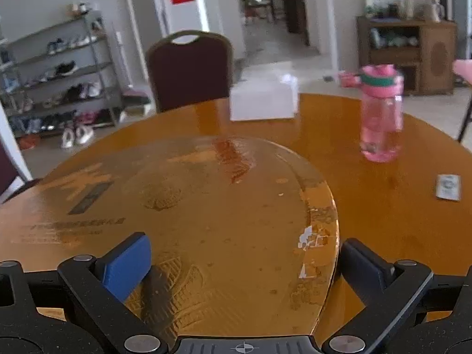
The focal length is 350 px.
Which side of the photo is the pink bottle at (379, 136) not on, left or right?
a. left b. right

a

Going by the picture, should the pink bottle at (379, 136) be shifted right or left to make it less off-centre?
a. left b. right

a

